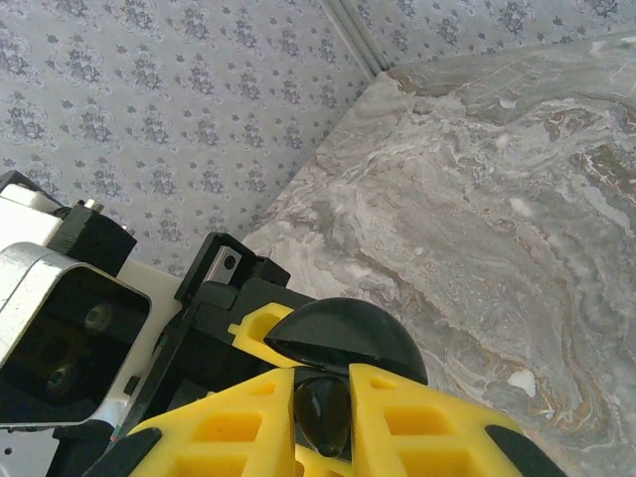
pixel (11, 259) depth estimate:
98 millimeters
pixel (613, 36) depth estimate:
461 millimeters
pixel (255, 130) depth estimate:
734 millimeters
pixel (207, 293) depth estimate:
150 millimeters
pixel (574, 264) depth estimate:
329 millimeters
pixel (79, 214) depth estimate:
114 millimeters
